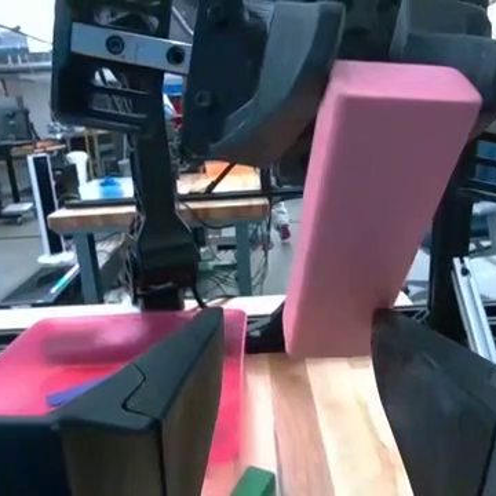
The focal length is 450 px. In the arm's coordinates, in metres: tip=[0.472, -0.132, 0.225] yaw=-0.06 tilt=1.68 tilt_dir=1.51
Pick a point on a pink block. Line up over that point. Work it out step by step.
Pink block: at (398, 115)
Where the gripper would land: (303, 329)
Gap right in the picture ≈ 0.015 m
Gap up in the picture ≈ -0.022 m, after correcting for the viewing angle (in raw pixels, the point is above the landing spot)
Picture right, in the arm's axes = (cos(yaw), sin(yaw)) = (cos(-0.06), sin(-0.06)) = (0.998, -0.060)
Picture up, in the arm's axes = (-sin(yaw), cos(yaw)) = (0.060, 0.998)
Move = gap right × picture right + gap up × picture up = 0.015 × (0.998, -0.060) + (-0.022) × (0.060, 0.998) = (0.014, -0.023) m
Goal = tip + move = (0.472, -0.132) + (0.014, -0.023) = (0.486, -0.155) m
Distance to move = √(0.014² + (-0.023)²) = 0.027 m
Lined up before moving (within 0.02 m)? 0.027 ≥ 0.02, so no
